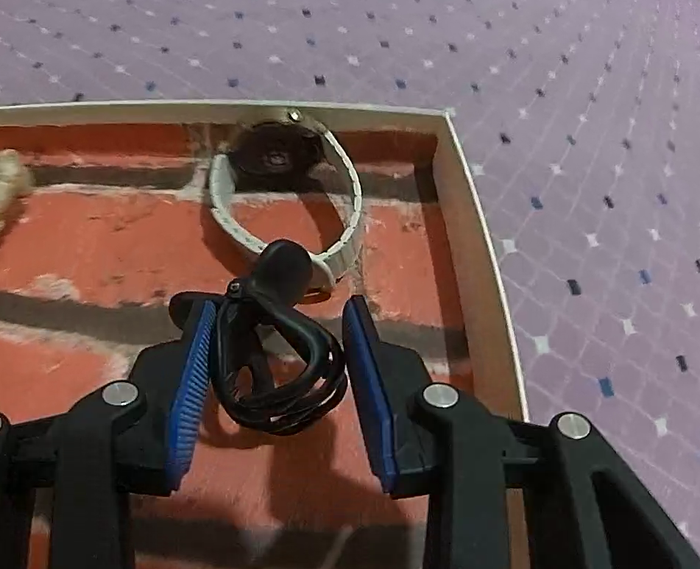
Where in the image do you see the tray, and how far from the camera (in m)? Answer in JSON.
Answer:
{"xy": [483, 244], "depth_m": 0.163}

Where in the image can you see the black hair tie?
(282, 361)

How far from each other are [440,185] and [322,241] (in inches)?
2.53

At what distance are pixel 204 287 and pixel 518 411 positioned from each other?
12.5cm

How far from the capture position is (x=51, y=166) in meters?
0.202

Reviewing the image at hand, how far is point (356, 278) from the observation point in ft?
0.614

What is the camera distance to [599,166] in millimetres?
249

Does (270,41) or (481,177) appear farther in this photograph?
(270,41)

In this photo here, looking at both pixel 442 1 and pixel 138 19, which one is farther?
pixel 442 1

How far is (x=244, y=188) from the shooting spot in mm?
207

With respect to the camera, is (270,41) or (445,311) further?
(270,41)

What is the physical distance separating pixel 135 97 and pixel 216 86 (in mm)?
53

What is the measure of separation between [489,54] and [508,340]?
26.2 cm

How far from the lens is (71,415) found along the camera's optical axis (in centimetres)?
7.0

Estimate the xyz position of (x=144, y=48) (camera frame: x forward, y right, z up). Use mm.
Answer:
(272, -147, 169)

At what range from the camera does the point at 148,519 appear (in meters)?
0.125

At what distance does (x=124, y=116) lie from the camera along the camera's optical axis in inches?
7.63

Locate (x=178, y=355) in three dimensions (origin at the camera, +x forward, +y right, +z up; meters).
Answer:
(0.094, -0.037, -0.017)

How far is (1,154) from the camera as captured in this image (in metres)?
0.166
